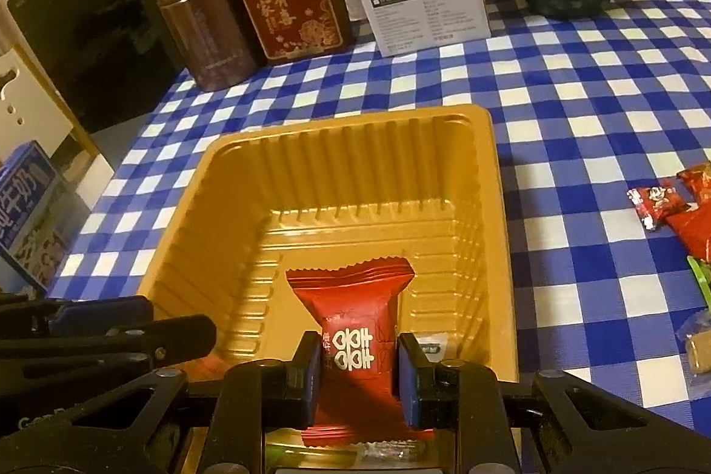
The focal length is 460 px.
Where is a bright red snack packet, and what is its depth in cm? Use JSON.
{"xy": [354, 301], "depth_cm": 14.2}
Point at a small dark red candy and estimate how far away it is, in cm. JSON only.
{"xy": [657, 202], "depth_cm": 25.4}
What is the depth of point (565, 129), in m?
0.34
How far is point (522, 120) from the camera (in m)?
0.37
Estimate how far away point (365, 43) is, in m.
0.55
